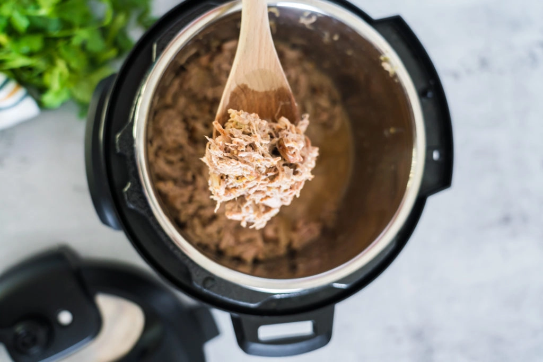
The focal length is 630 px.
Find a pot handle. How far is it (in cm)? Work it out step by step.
Location: (428, 102)
Edges: (399, 16), (447, 186)
Apparent size = sqrt((447 - 399)**2 + (186 - 16)**2) = 177 px
True size ~ 14.0 cm
Depth = focal length * true size / apparent size = 630 * 14.0 / 177 = 49.8 cm
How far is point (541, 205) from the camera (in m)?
0.63
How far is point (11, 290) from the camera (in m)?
0.55
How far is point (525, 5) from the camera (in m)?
0.61
